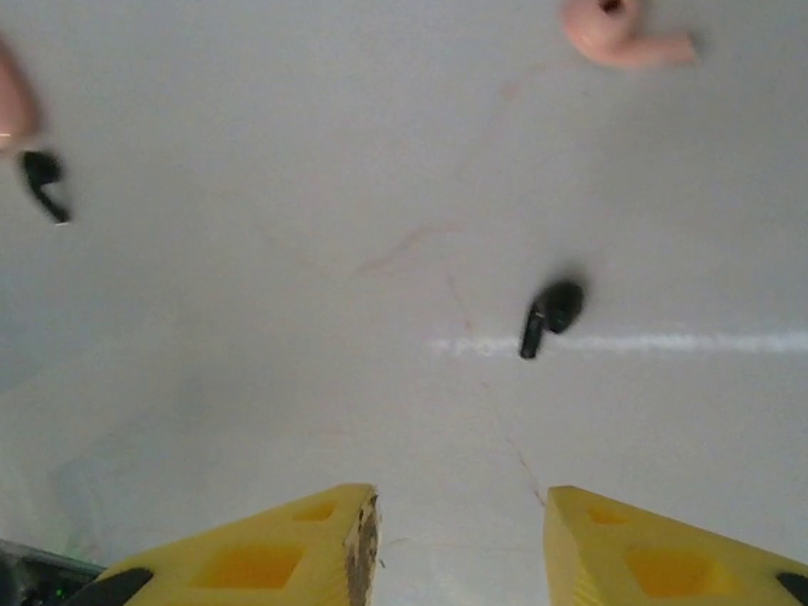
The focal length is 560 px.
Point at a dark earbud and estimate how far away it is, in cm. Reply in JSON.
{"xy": [549, 312], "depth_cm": 16.4}
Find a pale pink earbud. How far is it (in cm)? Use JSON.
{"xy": [623, 26], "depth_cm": 11.7}
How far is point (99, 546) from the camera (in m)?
0.413
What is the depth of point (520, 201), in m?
0.163
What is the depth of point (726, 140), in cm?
13.5
